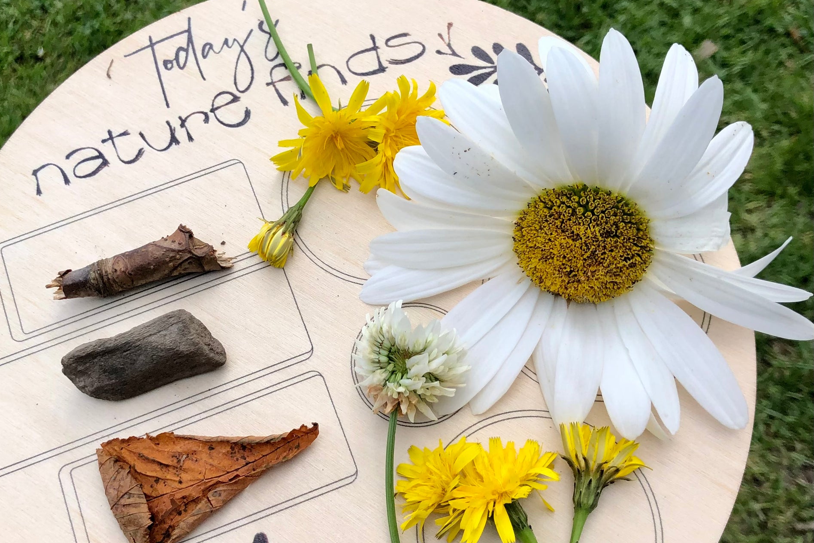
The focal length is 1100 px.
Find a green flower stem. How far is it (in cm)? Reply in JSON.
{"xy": [394, 528], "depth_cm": 25.7}
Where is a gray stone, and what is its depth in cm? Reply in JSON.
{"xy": [143, 357], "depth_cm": 26.4}
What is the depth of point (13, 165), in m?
0.288
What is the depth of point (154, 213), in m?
0.282
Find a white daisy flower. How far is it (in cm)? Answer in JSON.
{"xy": [581, 236], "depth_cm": 25.1}
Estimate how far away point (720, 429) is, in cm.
26.3
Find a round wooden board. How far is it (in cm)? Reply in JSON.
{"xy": [273, 380], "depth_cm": 27.1}
